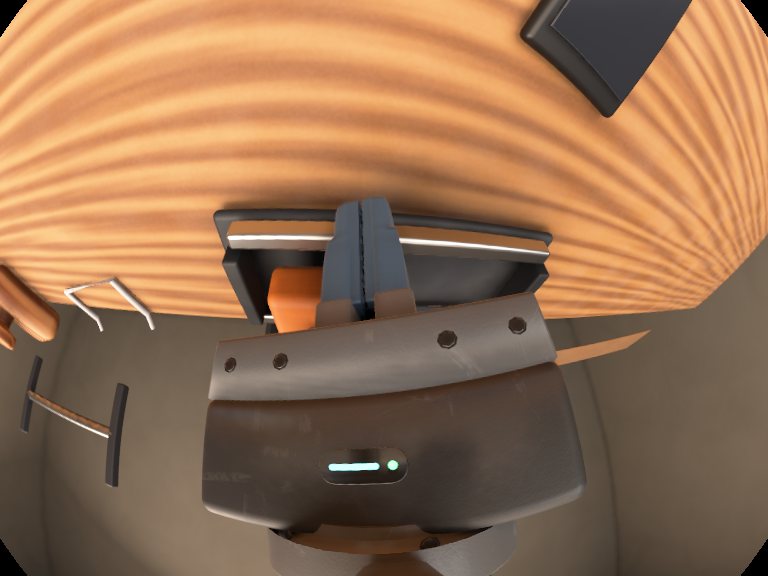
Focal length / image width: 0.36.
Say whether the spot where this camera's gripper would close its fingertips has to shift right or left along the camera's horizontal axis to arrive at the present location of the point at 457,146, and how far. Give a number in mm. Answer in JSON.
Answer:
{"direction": "right", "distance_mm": 43}

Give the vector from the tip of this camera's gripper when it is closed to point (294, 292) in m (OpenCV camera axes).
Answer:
(-0.037, 0.029, 0.001)

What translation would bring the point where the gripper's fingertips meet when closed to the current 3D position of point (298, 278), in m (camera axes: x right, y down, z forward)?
(-0.036, 0.022, 0.006)

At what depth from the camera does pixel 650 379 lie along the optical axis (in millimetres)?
1164

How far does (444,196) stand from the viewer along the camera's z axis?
149 millimetres

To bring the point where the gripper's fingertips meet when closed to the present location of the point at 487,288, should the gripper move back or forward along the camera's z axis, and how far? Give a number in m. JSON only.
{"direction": "forward", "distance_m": 0.080}

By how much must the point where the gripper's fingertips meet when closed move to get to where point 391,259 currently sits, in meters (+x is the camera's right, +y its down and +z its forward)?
(0.009, 0.018, -0.039)

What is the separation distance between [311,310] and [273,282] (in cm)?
2.4

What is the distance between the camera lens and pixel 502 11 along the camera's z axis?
64mm

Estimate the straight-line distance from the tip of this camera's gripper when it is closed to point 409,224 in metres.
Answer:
0.031

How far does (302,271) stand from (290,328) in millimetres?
33

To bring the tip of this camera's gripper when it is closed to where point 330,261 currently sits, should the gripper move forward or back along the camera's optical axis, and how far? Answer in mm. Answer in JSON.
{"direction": "back", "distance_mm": 34}

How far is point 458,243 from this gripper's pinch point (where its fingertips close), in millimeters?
48

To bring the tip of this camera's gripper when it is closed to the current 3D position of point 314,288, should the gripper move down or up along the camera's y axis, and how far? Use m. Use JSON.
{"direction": "down", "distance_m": 0.027}

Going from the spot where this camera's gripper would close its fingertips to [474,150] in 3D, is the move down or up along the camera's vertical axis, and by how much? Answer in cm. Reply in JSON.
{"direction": "up", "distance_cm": 4.3}

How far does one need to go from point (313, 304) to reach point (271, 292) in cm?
2.2

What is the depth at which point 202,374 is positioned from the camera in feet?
4.561

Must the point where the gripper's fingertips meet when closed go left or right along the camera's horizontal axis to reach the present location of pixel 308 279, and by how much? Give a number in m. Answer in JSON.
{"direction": "left", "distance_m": 0.031}

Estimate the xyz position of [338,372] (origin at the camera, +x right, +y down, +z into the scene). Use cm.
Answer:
(-1.1, 2.0, 6.3)

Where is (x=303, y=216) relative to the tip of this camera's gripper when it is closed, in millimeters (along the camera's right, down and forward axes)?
(-36, -11, 11)
